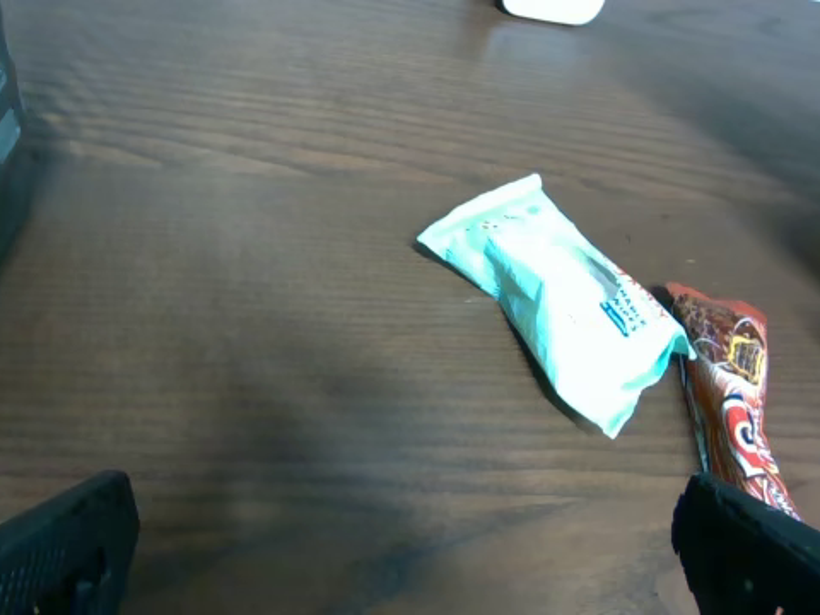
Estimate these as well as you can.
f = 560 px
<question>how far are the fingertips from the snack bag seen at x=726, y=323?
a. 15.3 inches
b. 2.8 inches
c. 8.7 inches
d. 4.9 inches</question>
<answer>c.</answer>
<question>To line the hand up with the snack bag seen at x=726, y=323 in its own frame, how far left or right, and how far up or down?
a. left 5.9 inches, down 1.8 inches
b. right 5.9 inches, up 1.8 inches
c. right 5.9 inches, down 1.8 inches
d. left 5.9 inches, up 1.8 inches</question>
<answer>c.</answer>
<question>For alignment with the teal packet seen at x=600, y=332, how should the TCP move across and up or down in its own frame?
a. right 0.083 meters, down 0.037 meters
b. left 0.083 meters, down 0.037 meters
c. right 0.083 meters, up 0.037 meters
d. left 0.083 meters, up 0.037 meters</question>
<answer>a.</answer>
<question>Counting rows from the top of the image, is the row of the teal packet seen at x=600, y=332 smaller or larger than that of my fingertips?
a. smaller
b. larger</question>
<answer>a.</answer>
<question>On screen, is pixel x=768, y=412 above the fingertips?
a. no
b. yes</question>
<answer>b.</answer>
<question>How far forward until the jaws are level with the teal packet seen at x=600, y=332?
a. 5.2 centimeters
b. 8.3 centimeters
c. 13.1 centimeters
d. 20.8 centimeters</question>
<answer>c.</answer>
